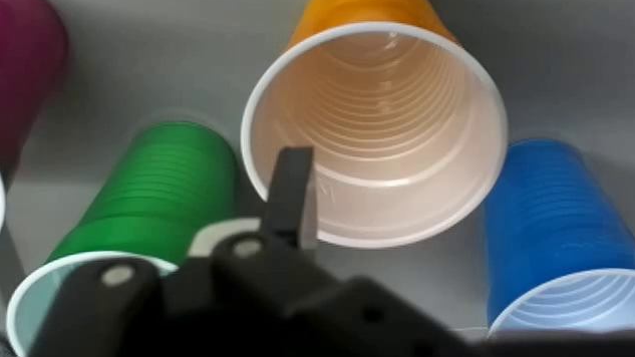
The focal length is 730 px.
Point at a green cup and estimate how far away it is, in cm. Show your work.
Position in the image: (165, 195)
Opposite edges: (8, 335), (224, 140)
Apparent size = √((224 − 8)² + (335 − 140)²) = 291 px
Actual size ≈ 13.6 cm
Distance from the camera = focal length × actual size / apparent size = 730 × 13.6 / 291 = 34.1 cm
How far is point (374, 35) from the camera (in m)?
0.364
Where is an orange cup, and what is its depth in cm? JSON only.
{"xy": [374, 91], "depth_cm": 35.4}
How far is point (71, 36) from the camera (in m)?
0.361
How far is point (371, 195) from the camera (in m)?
0.296
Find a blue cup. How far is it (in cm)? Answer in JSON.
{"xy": [575, 275], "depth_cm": 29.1}
